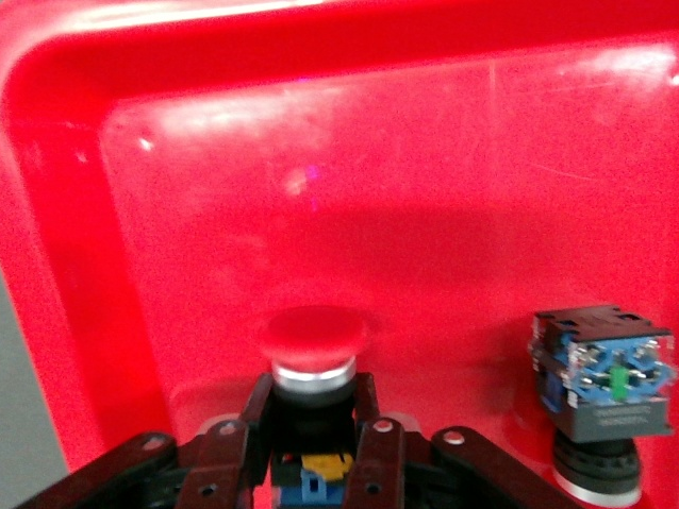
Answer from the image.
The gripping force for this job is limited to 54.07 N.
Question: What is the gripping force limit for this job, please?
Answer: 54.07 N

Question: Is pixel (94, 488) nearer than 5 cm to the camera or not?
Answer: nope

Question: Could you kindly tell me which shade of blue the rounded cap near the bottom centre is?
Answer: The cap is red, not blue.

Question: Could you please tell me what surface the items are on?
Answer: A shiny red plastic tray

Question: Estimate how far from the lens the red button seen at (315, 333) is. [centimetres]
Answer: 13.9 cm

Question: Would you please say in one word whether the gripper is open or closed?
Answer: Closed

